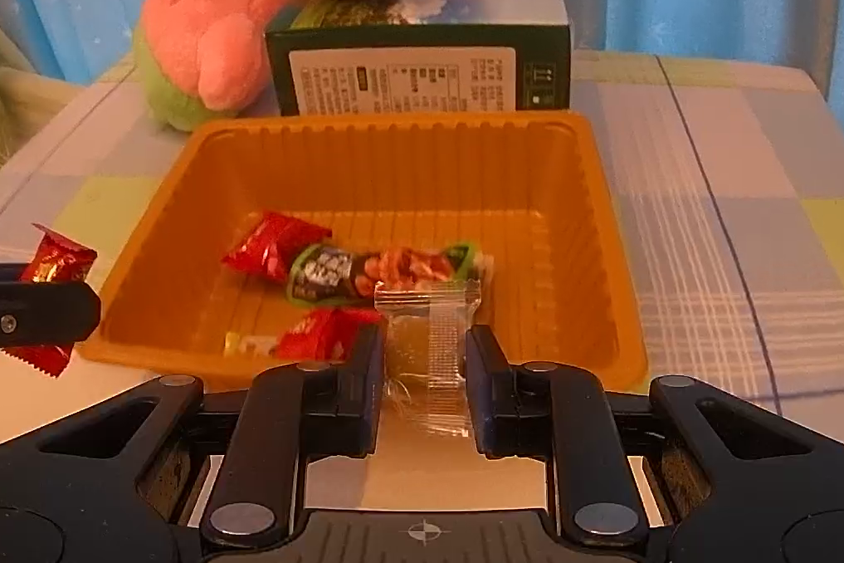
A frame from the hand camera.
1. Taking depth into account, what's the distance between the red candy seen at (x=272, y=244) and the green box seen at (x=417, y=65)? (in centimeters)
My estimate is 14.6 centimeters.
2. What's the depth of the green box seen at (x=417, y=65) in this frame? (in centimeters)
I'd say 39.8 centimeters.
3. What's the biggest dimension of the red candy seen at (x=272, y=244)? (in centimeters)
Roughly 5.0 centimeters at its longest.
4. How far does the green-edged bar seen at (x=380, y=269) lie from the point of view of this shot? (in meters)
0.338 meters.
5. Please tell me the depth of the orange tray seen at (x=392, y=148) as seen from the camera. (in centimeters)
The camera is 41.1 centimeters from the orange tray seen at (x=392, y=148).
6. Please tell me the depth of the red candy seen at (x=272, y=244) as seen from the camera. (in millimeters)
370 millimeters from the camera.
